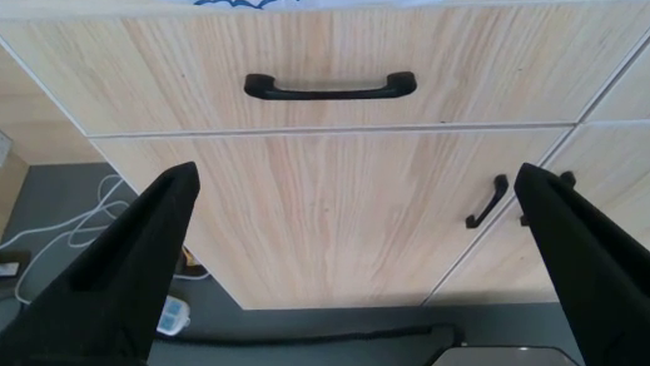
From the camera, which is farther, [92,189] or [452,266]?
[92,189]

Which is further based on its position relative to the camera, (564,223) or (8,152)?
(8,152)

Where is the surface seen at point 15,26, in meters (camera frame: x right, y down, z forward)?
(-0.198, -0.100, 0.272)

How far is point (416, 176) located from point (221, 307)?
753mm

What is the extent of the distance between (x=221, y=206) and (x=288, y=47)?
0.873 ft

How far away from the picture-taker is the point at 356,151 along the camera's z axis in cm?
40.5

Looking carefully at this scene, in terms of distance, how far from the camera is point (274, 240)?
1.984ft

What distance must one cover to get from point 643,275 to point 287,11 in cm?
24.1

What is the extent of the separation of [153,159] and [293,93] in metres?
0.185

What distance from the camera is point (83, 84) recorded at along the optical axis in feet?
1.064

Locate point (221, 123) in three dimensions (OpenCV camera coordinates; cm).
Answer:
(-9.0, -5.2, 36.6)

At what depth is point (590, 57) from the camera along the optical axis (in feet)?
0.984

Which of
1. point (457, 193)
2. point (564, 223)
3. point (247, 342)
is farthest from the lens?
point (247, 342)

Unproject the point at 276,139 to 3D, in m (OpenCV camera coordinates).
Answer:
(-0.045, -0.040, 0.387)

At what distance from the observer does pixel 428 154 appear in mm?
411

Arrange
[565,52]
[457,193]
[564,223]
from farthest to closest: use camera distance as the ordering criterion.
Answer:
[457,193] > [565,52] > [564,223]

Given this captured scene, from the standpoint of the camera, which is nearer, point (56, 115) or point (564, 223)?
point (564, 223)

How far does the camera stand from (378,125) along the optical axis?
0.371 m

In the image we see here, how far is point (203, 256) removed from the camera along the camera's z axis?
659 mm

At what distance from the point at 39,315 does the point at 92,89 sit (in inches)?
11.89

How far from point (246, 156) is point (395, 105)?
154mm

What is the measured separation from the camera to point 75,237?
1.110m

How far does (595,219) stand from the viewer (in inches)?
3.87
